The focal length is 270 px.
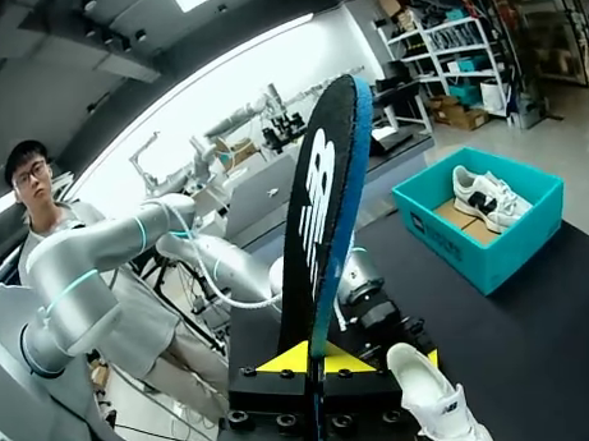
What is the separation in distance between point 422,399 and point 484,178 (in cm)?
55.9

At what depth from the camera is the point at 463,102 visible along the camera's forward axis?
2954 mm

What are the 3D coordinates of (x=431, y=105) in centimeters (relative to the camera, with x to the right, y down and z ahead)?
(196.0, -175.2, 333.8)

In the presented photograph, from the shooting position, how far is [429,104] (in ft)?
11.016

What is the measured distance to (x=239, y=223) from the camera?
5.475ft

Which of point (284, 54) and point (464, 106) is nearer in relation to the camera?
point (464, 106)

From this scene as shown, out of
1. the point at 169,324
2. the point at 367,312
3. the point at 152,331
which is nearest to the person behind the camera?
the point at 367,312

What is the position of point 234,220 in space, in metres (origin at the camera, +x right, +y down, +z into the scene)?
(-0.402, -0.004, 1.768)

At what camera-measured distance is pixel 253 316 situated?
0.821 meters

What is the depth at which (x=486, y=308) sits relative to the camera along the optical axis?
1.362 ft

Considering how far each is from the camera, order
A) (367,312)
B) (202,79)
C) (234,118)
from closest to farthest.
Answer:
(367,312) → (234,118) → (202,79)

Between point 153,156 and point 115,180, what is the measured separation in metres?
0.983

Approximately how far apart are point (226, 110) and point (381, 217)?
13.654 ft

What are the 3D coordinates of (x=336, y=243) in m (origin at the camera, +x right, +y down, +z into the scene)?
(0.013, 0.007, 0.085)

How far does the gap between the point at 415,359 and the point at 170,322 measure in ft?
3.087

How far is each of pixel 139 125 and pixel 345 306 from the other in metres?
5.093

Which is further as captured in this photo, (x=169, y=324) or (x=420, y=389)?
(x=169, y=324)

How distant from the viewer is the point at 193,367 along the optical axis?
98.1 cm

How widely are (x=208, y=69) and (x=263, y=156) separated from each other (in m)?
1.881

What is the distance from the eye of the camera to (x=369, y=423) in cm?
5.9

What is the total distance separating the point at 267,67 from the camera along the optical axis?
409.1 cm

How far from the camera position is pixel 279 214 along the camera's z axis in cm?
142.0

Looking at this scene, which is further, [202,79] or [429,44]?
[202,79]
